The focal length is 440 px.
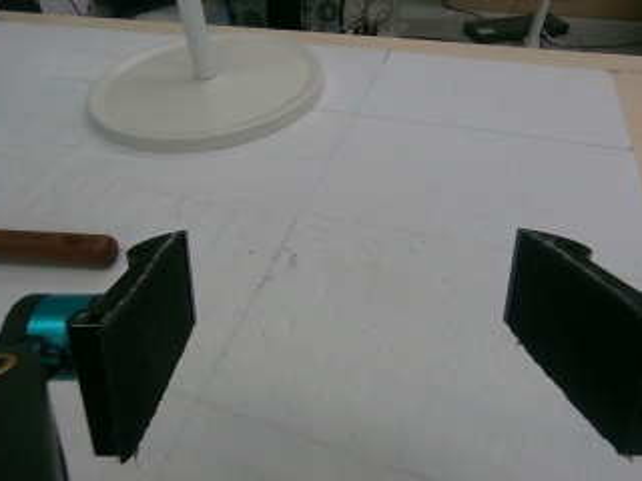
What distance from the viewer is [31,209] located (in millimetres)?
282

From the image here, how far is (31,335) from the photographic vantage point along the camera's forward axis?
0.071m

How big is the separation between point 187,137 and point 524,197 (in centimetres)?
23.3

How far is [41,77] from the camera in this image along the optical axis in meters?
0.433

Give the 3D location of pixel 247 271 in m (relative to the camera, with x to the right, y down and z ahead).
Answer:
(-0.040, 0.017, 0.237)

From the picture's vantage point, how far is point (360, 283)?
229 millimetres

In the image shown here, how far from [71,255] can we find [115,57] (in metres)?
0.320

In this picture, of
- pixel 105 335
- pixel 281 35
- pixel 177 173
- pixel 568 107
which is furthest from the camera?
pixel 281 35

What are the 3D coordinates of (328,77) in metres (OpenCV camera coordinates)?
(0.006, -0.151, 0.401)

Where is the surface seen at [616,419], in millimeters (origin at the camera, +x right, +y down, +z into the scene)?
(48, 29, 72)

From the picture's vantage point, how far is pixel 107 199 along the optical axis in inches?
11.26

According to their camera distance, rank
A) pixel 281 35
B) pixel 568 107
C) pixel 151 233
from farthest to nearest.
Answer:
1. pixel 281 35
2. pixel 568 107
3. pixel 151 233

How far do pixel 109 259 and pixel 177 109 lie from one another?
0.160 meters

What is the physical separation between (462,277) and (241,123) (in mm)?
197

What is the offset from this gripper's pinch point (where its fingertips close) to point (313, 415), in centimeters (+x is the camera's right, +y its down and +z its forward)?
(-0.8, 6.6, 6.8)

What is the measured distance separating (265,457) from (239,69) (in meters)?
0.336

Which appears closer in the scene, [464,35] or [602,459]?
[602,459]

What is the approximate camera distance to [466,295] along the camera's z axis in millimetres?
222

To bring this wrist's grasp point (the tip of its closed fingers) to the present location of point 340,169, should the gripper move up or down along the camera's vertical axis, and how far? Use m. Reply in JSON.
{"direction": "up", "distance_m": 0.055}

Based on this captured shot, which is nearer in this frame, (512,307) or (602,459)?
(512,307)

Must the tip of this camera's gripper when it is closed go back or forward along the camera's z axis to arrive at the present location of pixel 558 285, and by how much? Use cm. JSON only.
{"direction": "back", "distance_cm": 2.8}

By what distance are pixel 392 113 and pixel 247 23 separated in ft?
4.982

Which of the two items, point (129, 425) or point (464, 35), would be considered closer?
point (129, 425)

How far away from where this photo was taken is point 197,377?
0.194 metres

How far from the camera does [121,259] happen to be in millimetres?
246

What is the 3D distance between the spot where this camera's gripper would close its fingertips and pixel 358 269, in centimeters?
12.5

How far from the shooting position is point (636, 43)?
195.6 centimetres
